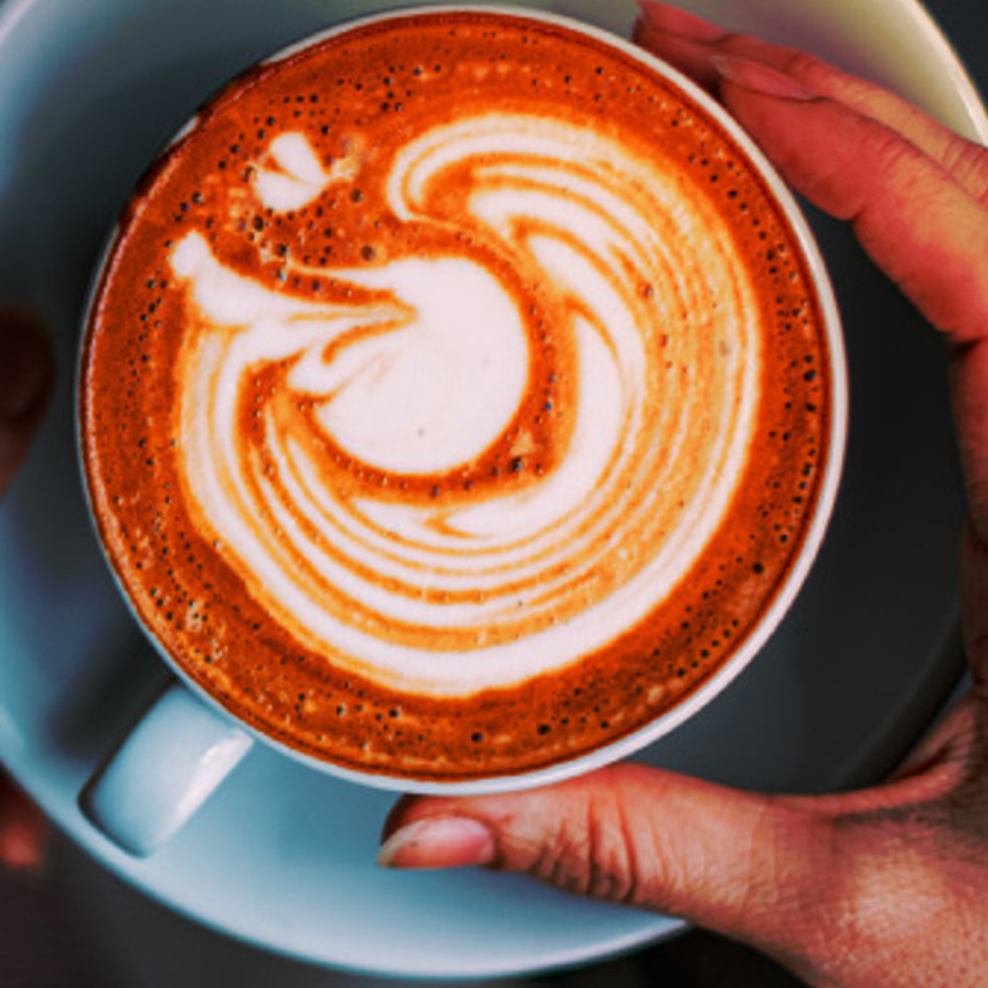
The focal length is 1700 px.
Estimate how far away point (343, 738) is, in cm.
20.9
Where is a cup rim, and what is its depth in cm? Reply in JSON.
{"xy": [825, 468], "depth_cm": 20.3}
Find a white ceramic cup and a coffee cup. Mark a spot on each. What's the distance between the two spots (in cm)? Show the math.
White ceramic cup: pixel (220, 739), depth ≈ 20.8 cm
Coffee cup: pixel (449, 413), depth ≈ 21.2 cm
Difference in the image plane ≈ 4.9 cm
Depth difference = 21.2 - 20.8 = 0.4 cm
Total distance = √(difference in the image plane² + depth difference²) = √(4.9² + 0.4²) = 4.9 cm
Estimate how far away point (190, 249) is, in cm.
21.3
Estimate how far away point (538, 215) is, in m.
0.211
